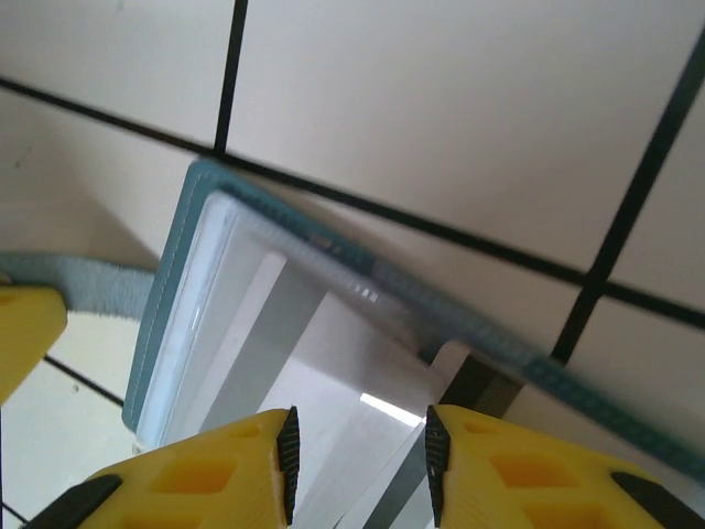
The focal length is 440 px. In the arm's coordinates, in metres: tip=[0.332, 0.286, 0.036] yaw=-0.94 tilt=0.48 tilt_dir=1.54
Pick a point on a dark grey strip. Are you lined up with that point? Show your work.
Dark grey strip: pixel (405, 490)
Where the gripper would land: (381, 403)
Gap right in the image ≈ 0.005 m
Gap up in the image ≈ -0.024 m
Image right, in the arm's axes = (cos(yaw), sin(yaw)) = (cos(-0.94), sin(-0.94)) = (0.590, -0.808)
Image up, in the arm's axes = (-sin(yaw), cos(yaw)) = (0.808, 0.590)
Move = gap right * image right + gap up * image up = 0.005 * (0.590, -0.808) + (-0.024) * (0.808, 0.590) = (-0.016, -0.018) m
Goal = tip + move = (0.332, 0.286) + (-0.016, -0.018) = (0.316, 0.268) m
Length of the move = sqrt((-0.016)^2 + (-0.018)^2) = 0.024 m
Lined up (within 0.02 m)? 0.024 >= 0.02, so no
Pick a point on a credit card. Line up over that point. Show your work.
Credit card: pixel (342, 386)
Where the gripper would land: (381, 403)
Gap right in the image ≈ -0.010 m
Gap up in the image ≈ 0.003 m
Image right, in the arm's axes = (cos(yaw), sin(yaw)) = (cos(-0.94), sin(-0.94)) = (0.590, -0.808)
Image up, in the arm's axes = (-sin(yaw), cos(yaw)) = (0.808, 0.590)
Move = gap right * image right + gap up * image up = -0.010 * (0.590, -0.808) + 0.003 * (0.808, 0.590) = (-0.003, 0.010) m
Goal = tip + move = (0.332, 0.286) + (-0.003, 0.010) = (0.329, 0.296) m
Length of the move = sqrt((-0.003)^2 + 0.010^2) = 0.010 m
Lined up before the move (within 0.02 m)? 0.010 < 0.02, so yes
